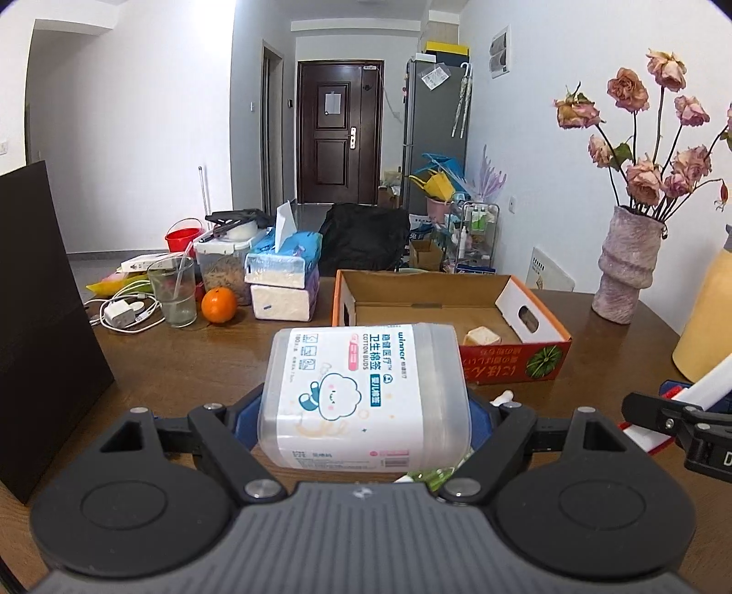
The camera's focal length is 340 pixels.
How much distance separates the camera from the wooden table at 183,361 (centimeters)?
Estimated at 45.6 centimetres.
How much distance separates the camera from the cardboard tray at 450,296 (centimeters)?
Estimated at 62.1 centimetres.
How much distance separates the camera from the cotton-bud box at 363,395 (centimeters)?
Estimated at 12.1 centimetres.
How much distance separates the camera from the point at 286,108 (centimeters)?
Estimated at 377.1 centimetres.
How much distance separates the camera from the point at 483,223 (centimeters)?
Estimated at 193.1 centimetres.
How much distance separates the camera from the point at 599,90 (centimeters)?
Estimated at 85.2 centimetres.
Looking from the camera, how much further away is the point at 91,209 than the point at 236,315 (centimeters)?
About 201.1 centimetres further away.
